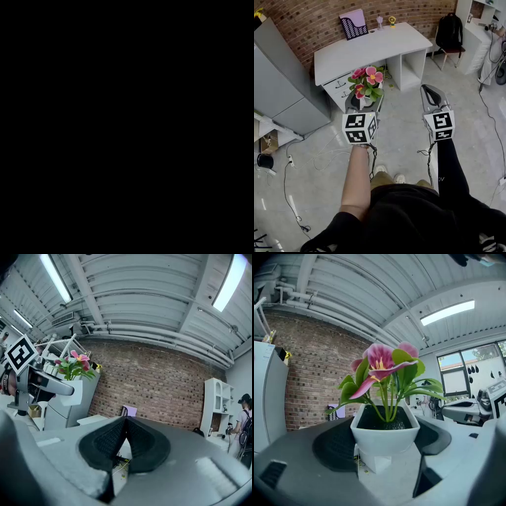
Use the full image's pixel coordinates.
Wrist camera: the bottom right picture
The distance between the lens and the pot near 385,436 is 5.8 centimetres.
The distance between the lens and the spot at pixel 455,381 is 195.4 centimetres.
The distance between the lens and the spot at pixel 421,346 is 249.3 centimetres.
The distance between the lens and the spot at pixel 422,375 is 263.4 centimetres.
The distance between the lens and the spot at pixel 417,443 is 5.9 centimetres.
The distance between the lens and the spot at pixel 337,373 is 116.7 centimetres.
